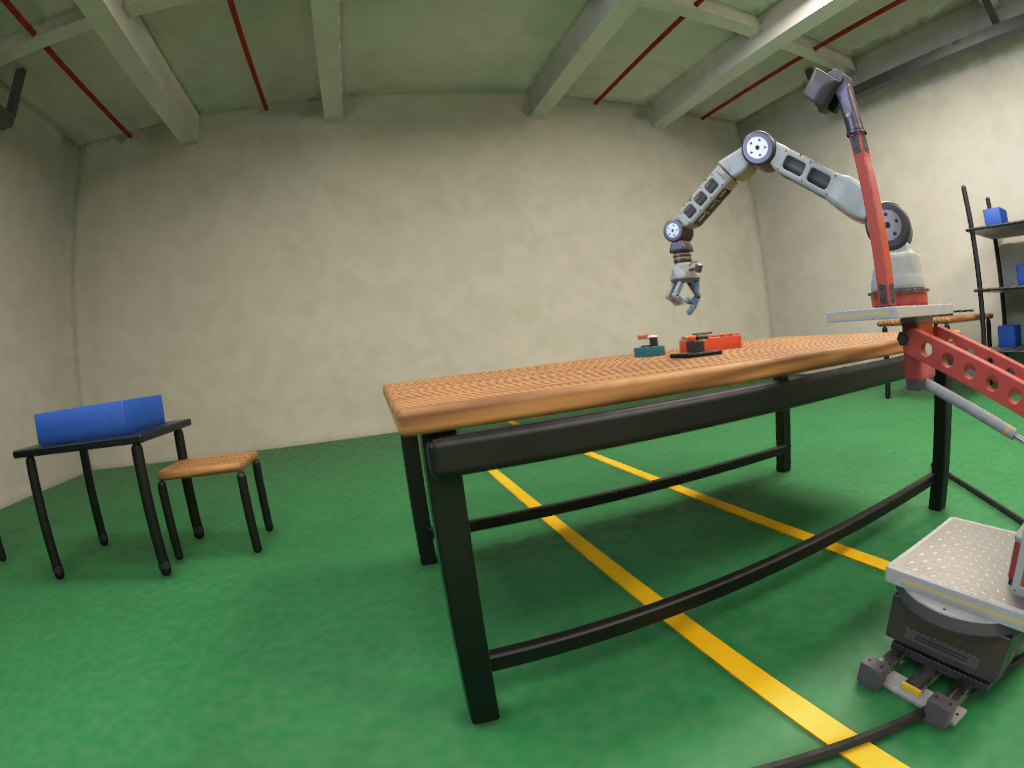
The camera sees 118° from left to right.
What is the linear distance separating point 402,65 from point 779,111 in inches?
228.26

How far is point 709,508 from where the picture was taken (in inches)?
87.95

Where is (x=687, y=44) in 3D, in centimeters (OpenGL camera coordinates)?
(220.9, 427.2, -495.9)

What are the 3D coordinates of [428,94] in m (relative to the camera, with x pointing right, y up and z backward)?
(-1.137, 3.942, -5.906)

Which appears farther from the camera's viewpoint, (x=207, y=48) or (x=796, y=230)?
(x=796, y=230)

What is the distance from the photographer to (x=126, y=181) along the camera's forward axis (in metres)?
4.803

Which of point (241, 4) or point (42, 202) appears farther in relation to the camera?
point (42, 202)

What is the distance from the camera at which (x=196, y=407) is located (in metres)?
5.279

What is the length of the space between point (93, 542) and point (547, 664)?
9.675 feet

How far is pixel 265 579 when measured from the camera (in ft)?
6.166

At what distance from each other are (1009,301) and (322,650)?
266.64 inches

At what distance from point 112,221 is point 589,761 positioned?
24.008 ft

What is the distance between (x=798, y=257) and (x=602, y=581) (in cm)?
709.7

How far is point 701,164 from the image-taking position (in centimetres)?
714.6

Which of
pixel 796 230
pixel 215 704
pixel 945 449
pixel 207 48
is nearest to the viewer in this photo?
pixel 215 704

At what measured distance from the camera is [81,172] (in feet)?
14.958

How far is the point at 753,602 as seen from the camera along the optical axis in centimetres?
134.1

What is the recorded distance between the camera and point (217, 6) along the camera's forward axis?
315.1 centimetres

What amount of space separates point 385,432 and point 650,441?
3.393 m

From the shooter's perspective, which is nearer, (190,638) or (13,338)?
(190,638)

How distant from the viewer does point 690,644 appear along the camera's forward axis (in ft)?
3.943

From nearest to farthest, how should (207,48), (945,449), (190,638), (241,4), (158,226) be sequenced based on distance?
1. (190,638)
2. (945,449)
3. (241,4)
4. (207,48)
5. (158,226)

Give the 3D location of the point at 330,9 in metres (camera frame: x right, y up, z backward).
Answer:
(-1.611, 3.325, -3.321)
